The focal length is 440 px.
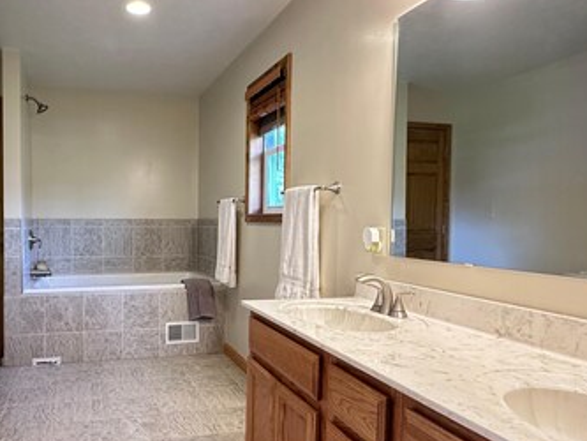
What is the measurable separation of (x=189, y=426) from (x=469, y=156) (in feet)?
6.32

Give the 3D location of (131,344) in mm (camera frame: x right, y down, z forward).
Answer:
(-1358, 1042, 3449)

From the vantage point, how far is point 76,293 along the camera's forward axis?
3262 millimetres

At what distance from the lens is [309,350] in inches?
55.3

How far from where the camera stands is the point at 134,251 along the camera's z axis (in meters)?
4.28

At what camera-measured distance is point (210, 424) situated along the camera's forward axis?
2.45 m

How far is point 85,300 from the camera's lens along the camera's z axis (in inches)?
130

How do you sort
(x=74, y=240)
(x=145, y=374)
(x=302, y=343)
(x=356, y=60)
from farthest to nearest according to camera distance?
(x=74, y=240)
(x=145, y=374)
(x=356, y=60)
(x=302, y=343)

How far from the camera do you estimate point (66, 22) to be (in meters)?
2.68

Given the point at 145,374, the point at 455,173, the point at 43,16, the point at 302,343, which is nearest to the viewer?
the point at 302,343

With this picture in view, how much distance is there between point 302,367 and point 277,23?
228cm

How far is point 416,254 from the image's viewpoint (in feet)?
6.09

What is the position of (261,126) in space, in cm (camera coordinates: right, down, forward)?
(-26, -67, 328)

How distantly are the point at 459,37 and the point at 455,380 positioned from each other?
1223mm

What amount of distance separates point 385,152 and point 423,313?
0.66m

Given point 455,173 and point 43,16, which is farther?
point 43,16

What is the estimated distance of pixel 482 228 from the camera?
1.63 metres

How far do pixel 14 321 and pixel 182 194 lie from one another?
2085mm

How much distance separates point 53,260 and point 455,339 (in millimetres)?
3696

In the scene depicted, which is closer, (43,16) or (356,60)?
(356,60)

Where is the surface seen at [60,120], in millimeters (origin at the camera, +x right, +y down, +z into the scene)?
(-2254, -973, 3957)

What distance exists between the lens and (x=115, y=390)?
9.10 feet

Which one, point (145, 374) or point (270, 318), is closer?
point (270, 318)
